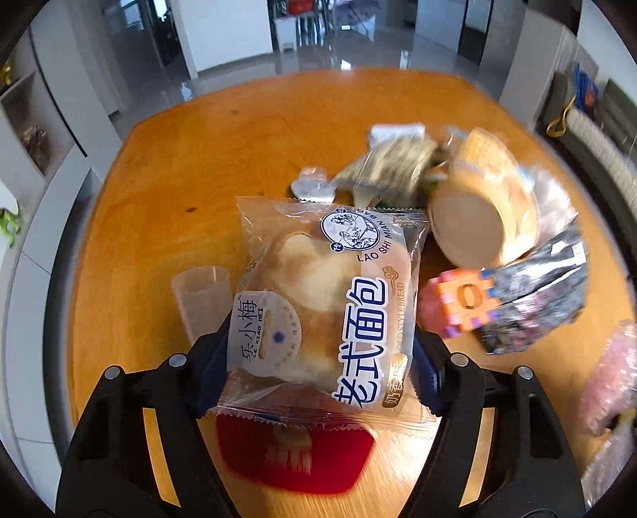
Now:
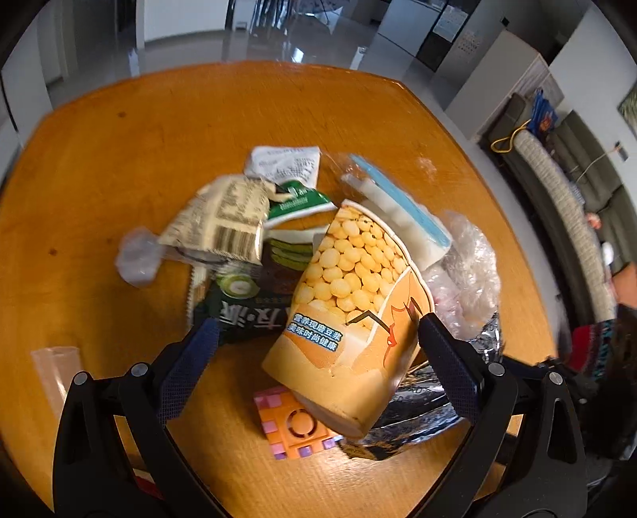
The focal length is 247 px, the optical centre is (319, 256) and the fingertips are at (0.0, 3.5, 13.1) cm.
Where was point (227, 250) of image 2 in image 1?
[390, 181]
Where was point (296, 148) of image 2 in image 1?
[406, 125]
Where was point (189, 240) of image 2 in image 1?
[361, 174]
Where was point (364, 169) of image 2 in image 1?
[459, 137]
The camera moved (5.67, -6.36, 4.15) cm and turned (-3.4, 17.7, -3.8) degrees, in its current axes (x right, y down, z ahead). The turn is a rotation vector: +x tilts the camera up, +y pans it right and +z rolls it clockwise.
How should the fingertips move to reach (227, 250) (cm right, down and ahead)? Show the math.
Same point in image 1: (390, 181)
Lens distortion: too large to triangulate
Estimated depth ≈ 14.1 cm
Right of the camera ≈ -5.5 cm
Down from the camera ≈ -0.4 cm
From the fingertips = (right, down, depth) − fingertips = (-5.5, -0.4, 14.1) − (0.0, 3.5, 13.1) = (-5.5, -3.9, 1.0) cm
If I closed now, would that point be between the fingertips? no
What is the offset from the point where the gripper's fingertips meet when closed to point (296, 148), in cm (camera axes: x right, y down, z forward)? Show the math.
Same point in image 1: (406, 125)
Lens distortion: too large to triangulate
Estimated depth ≈ 21.9 cm
Right of the camera ≈ -2.3 cm
Down from the camera ≈ -10.3 cm
From the fingertips = (right, down, depth) − fingertips = (-2.3, -10.3, 21.9) − (0.0, 3.5, 13.1) = (-2.3, -13.8, 8.8) cm
If I closed now, would that point be between the fingertips? no
